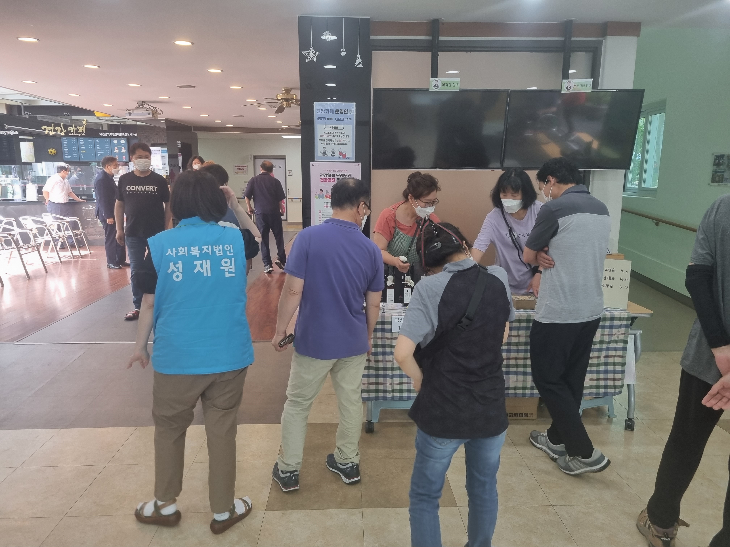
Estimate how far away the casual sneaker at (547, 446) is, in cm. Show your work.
Edge pixels: (531, 431), (563, 456)
True size parallel to the image plane ≈ 22.7 cm
Size in pixels = √((563 - 531)² + (456 - 431)²) = 41 px
Focal length ≈ 550 px
Depth = focal length × true size / size in pixels = 550 × 22.7 / 41 = 304.5 cm
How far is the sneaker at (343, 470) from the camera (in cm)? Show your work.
Edge pixels: (325, 463), (360, 476)
True size parallel to the image plane ≈ 19.3 cm
Size in pixels = √((360 - 325)² + (476 - 463)²) = 37 px
Depth = focal length × true size / size in pixels = 550 × 19.3 / 37 = 286.9 cm
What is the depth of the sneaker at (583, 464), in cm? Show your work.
Edge pixels: (559, 468), (608, 458)
True size parallel to the image plane ≈ 26.0 cm
Size in pixels = √((608 - 559)² + (468 - 458)²) = 50 px
Depth = focal length × true size / size in pixels = 550 × 26.0 / 50 = 286.0 cm
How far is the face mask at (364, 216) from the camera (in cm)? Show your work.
Edge pixels: (363, 201), (362, 230)
True size parallel to the image plane ≈ 14.2 cm
Size in pixels = √((363 - 362)² + (230 - 201)²) = 29 px
Depth = focal length × true size / size in pixels = 550 × 14.2 / 29 = 269.3 cm
